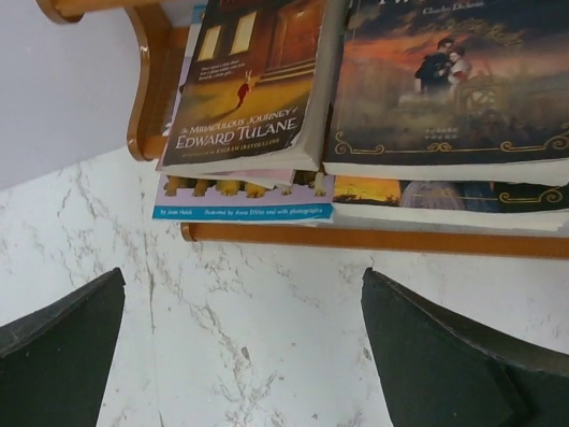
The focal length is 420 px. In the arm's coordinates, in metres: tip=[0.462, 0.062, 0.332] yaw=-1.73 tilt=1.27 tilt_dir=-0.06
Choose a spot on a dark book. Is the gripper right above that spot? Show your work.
Dark book: pixel (252, 110)
Spot straight below the gripper: (344, 353)
Offset right in the image: about -0.027 m
Offset up in the image: about 0.157 m
Image right, in the arm's axes = (cos(yaw), sin(yaw)) = (cos(-1.73), sin(-1.73)) = (-0.159, -0.987)
Image up, in the arm's axes = (-sin(yaw), cos(yaw)) = (0.987, -0.159)
Move = offset right * image right + offset up * image up = -0.027 * (-0.159, -0.987) + 0.157 * (0.987, -0.159) = (0.159, 0.002) m
Target = tip + move = (0.462, 0.062) + (0.159, 0.002) = (0.621, 0.064) m
Distance to move = sqrt(0.159^2 + 0.002^2) = 0.159 m
Lined up (within 0.02 m)? 0.159 >= 0.02, so no
